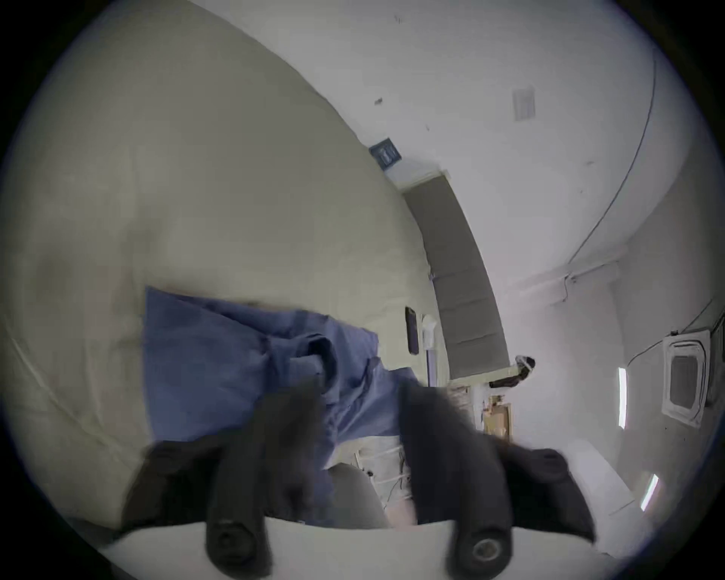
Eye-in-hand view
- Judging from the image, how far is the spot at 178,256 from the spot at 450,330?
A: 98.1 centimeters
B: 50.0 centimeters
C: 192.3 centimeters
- A
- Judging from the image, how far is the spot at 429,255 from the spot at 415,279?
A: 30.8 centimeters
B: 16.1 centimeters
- A
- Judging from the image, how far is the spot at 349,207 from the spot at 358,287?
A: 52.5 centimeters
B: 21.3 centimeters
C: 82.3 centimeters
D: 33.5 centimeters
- B
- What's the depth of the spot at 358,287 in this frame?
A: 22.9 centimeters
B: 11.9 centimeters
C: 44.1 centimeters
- C
